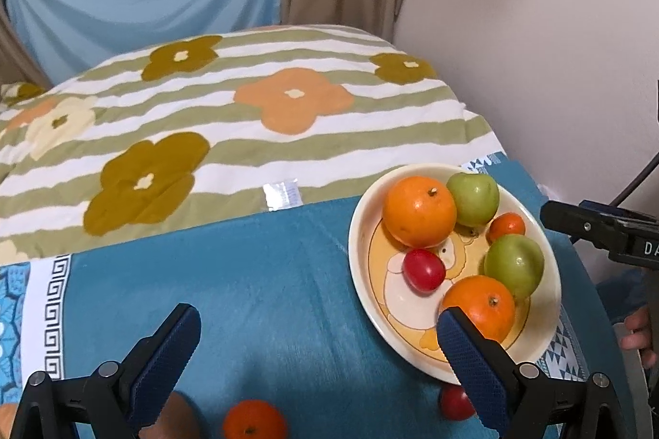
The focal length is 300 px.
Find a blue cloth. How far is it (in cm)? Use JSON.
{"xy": [112, 14], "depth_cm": 78.8}
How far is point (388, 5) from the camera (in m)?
1.023
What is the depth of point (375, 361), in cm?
19.0
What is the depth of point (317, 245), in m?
0.243
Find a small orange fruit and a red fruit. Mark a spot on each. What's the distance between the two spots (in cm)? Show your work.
Small orange fruit: pixel (419, 207), depth ~ 20.8 cm
Red fruit: pixel (422, 267), depth ~ 20.4 cm
Gap in the image plane ~ 4.4 cm
Depth gap = 20.8 - 20.4 = 0.4 cm
Distance = sqrt(gap in the image plane**2 + depth gap**2) = sqrt(4.4**2 + 0.4**2) = 4.4 cm
